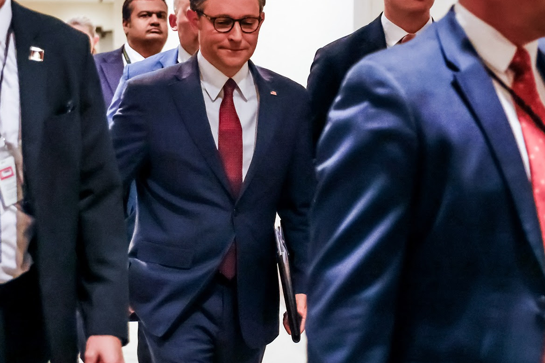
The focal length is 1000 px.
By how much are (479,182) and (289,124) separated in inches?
75.6

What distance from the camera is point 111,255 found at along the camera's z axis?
7.71 feet

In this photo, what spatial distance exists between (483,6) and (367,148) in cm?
32

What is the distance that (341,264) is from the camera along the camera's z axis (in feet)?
5.06

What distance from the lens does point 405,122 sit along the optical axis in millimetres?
1517

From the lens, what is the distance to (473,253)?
5.08 ft

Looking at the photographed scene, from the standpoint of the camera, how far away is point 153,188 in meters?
3.36

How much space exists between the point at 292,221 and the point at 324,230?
1884mm

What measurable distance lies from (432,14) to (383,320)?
5032mm

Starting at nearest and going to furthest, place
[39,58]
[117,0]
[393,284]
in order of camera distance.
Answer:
1. [393,284]
2. [39,58]
3. [117,0]

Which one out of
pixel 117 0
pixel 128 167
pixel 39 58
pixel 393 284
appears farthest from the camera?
pixel 117 0

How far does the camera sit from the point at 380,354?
1.52 m

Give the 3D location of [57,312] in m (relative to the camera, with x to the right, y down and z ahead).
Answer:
(-0.48, 0.29, 2.23)

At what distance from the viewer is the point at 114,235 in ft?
7.76

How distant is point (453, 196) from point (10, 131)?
1081 millimetres

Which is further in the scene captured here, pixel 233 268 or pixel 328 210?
pixel 233 268

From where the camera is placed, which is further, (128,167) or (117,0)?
(117,0)

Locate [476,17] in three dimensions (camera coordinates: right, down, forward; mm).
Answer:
(332, -268, 1644)

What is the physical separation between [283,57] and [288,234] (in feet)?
21.0

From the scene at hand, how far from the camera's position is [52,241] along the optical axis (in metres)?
2.21

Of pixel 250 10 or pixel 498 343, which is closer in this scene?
pixel 498 343

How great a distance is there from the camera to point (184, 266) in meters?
3.30

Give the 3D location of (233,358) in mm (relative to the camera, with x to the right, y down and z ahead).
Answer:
(-129, 594, 3358)
